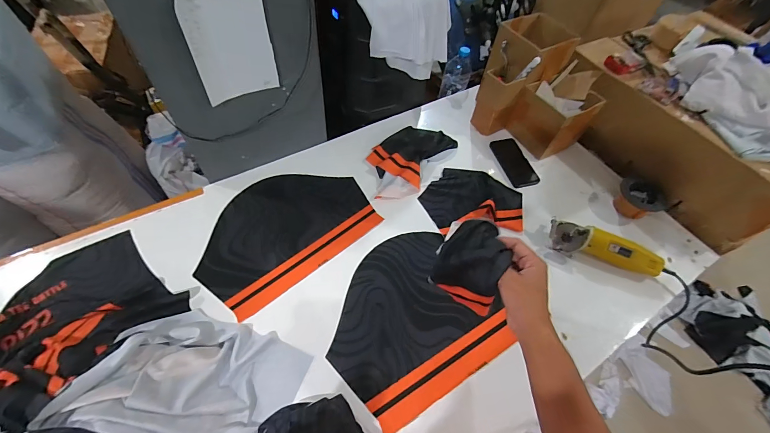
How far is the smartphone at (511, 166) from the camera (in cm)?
94.0
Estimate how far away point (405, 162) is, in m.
0.887
